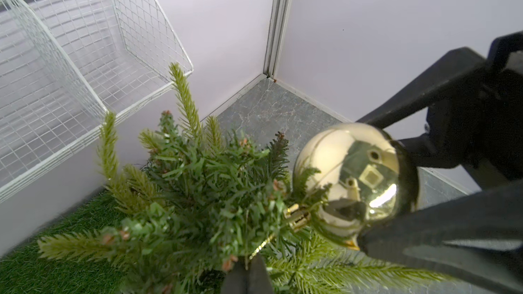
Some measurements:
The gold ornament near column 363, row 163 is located 2.5 in from the end effector's fingertips.
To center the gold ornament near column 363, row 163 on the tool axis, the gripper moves 1.9 in right and 1.4 in up.
